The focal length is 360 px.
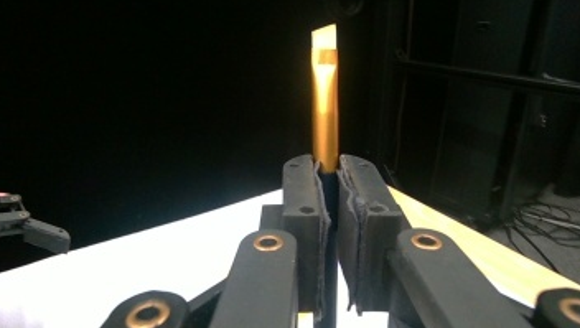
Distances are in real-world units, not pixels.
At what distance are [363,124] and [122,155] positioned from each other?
37.24 inches

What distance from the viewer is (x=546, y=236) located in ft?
5.261

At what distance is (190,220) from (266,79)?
2.726ft

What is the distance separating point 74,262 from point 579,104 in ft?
6.852

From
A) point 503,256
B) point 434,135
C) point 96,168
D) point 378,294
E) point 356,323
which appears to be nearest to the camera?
point 378,294

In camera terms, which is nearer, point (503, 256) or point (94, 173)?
point (503, 256)

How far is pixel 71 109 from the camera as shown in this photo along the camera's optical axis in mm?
968

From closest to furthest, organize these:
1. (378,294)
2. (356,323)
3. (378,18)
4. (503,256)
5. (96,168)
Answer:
1. (378,294)
2. (356,323)
3. (503,256)
4. (96,168)
5. (378,18)

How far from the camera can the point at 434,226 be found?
522 millimetres

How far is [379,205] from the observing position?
7.9 cm

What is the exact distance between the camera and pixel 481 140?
1.445m

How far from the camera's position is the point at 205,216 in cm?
53.0

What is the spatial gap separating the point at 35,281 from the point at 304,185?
45.2cm

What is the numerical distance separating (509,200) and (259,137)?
108.7 centimetres

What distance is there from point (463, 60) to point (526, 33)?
0.227 metres

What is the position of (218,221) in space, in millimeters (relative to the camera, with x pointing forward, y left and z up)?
(517, 103, -83)

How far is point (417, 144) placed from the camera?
1.557 meters

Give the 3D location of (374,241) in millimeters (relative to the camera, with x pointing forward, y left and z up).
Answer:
(77, -18, -17)

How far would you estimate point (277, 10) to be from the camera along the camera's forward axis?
120.8cm

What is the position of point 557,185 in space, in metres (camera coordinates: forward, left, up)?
(1.851, -1.413, -0.113)

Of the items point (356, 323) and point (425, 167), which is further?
point (425, 167)

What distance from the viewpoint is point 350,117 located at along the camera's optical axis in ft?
4.889
